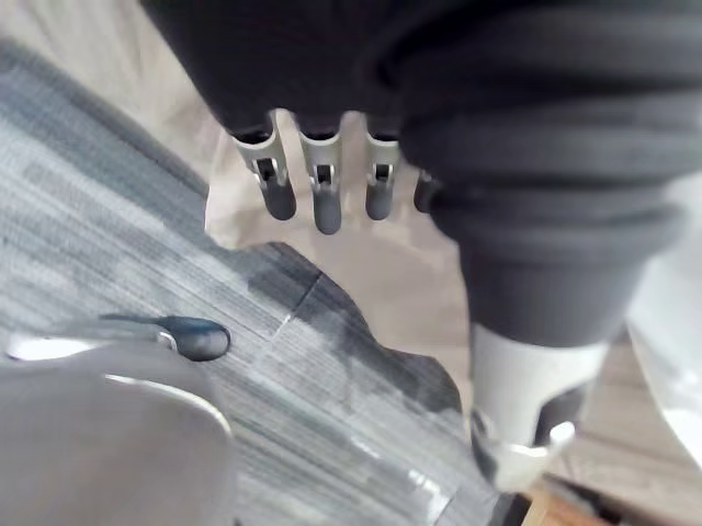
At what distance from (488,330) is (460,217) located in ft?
0.071

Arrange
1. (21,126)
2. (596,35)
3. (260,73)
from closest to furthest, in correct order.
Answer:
1. (596,35)
2. (260,73)
3. (21,126)

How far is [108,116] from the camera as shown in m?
0.503

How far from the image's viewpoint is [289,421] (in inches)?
23.96

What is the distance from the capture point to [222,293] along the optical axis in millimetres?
563

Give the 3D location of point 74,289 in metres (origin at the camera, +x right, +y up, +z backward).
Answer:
(-0.421, -0.022, -0.487)

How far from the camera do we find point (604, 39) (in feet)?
0.127

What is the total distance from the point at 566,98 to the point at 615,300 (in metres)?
0.032

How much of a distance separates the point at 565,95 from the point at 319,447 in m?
0.691

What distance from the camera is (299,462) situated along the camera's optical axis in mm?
615

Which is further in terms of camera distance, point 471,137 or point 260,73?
point 260,73

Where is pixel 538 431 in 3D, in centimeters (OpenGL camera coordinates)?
(3.4, -3.0, -6.4)

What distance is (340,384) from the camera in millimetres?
644

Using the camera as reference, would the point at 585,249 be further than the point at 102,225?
No

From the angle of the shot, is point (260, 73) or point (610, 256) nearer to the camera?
point (610, 256)

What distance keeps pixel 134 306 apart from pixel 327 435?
0.403 meters

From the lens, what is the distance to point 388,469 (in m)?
0.680

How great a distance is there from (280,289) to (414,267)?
0.373 metres

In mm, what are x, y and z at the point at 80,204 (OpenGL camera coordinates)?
(-414, 103, -490)

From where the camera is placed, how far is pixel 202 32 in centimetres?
6.1

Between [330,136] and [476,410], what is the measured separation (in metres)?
0.114

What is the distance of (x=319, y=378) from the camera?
2.065 feet

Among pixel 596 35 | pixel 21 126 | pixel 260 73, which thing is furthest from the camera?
pixel 21 126
